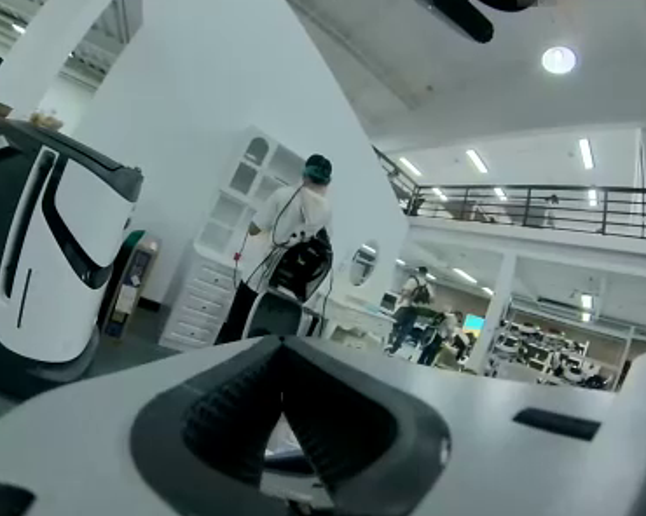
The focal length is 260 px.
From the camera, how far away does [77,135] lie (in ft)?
4.47

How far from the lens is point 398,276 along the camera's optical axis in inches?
307.40

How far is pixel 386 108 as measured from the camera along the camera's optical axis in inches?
255.43

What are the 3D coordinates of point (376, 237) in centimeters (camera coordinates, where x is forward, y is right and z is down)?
(333.1, 67.0, -24.3)

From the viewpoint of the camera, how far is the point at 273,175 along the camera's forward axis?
2.17 m

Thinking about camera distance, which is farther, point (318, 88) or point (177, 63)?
point (318, 88)

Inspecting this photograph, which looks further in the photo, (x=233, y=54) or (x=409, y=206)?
(x=409, y=206)

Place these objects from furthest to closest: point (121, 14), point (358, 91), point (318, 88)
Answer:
point (358, 91) > point (318, 88) > point (121, 14)

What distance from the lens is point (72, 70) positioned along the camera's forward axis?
93.80 inches

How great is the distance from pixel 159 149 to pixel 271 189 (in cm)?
102.2

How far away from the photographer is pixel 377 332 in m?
3.14

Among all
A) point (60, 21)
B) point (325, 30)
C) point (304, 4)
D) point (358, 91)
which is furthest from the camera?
point (358, 91)

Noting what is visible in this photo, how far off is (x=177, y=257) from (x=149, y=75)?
1.61m

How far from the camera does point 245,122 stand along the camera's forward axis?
210.0 cm

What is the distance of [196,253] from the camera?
5.491 ft

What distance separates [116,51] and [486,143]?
7.64m

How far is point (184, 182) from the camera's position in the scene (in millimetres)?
1935

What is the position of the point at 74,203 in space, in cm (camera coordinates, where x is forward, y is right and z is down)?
(63.2, -82.4, -15.2)

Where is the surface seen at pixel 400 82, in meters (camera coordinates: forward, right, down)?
(5.507, 2.041, -4.148)

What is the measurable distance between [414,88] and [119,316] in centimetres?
707.9

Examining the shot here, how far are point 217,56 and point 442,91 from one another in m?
5.66

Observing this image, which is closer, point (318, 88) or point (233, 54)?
point (233, 54)

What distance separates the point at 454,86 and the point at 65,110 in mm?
7814
